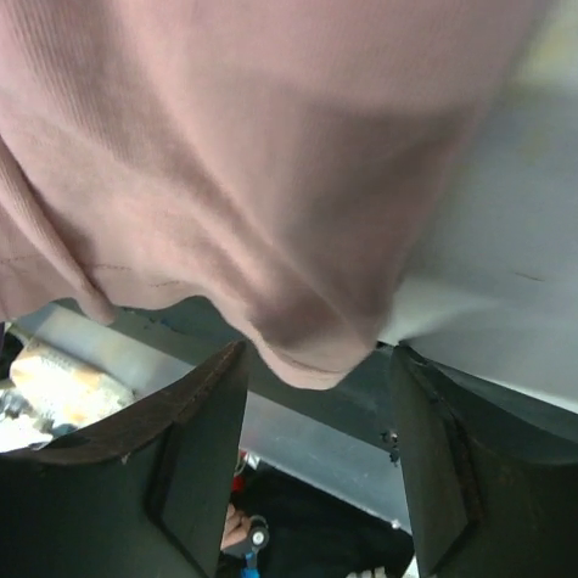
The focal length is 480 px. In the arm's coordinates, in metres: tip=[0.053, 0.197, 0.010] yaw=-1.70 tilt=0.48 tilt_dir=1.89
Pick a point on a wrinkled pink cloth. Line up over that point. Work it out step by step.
Wrinkled pink cloth: at (246, 155)
Where the gripper would land: (319, 350)
Offset right in the image ≈ -0.016 m
Offset up in the image ≈ 0.074 m
Image right, in the arm's axes = (cos(yaw), sin(yaw)) = (cos(-1.70), sin(-1.70)) = (-0.129, -0.992)
Image up, in the arm's axes = (-sin(yaw), cos(yaw)) = (0.992, -0.129)
Move = offset right · image right + offset up · image up = -0.016 · (-0.129, -0.992) + 0.074 · (0.992, -0.129) = (0.075, 0.006) m
New position = tip + move = (0.053, 0.197) + (0.075, 0.006) = (0.128, 0.203) m
Distance to move = √(0.075² + 0.006²) = 0.075 m
Lined up to begin with (within 0.02 m)? 0.075 ≥ 0.02, so no
